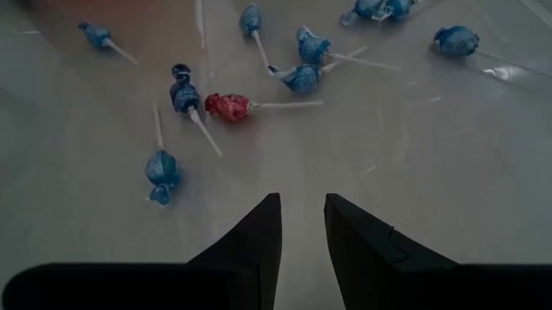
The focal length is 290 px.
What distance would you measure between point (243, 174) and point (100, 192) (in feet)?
0.31

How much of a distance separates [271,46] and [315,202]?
146 mm

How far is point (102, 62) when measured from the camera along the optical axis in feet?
0.84

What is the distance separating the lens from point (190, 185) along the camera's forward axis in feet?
0.59

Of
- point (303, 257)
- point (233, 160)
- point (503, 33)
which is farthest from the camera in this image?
point (503, 33)

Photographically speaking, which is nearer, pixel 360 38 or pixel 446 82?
pixel 446 82

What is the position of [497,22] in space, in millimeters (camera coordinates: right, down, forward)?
(183, -110, 233)

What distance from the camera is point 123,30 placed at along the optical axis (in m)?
0.28

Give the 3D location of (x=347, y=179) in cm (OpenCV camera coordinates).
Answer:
(4.3, 1.5, 17.2)

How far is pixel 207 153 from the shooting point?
19.3 cm

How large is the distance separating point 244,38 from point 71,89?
153mm

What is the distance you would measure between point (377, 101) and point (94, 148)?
0.672ft

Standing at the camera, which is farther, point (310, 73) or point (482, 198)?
point (310, 73)

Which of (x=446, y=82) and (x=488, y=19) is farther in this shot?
(x=488, y=19)

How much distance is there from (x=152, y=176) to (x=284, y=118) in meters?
0.09

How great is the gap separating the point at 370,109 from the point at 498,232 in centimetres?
10.2

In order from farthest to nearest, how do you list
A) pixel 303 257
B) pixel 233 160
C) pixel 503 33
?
1. pixel 503 33
2. pixel 233 160
3. pixel 303 257

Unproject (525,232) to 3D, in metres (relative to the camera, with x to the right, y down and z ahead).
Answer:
(0.130, 0.040, 0.146)

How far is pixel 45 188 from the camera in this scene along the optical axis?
0.19 m

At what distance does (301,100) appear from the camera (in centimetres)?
20.9

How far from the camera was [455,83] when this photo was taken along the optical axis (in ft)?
0.67

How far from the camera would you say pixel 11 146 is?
0.702ft

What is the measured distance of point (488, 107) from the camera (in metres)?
0.19
